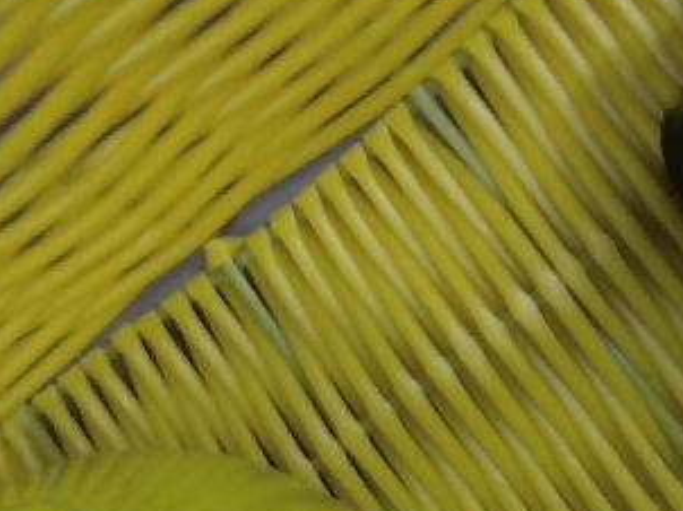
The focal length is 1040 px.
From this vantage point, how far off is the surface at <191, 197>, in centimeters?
16.0 cm
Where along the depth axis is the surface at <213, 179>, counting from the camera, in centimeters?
16.0 cm
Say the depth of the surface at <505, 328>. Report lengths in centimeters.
16.4 cm
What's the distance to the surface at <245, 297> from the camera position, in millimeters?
172 mm
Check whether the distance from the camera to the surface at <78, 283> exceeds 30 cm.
Nope
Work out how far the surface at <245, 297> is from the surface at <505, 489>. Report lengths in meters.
0.052 m
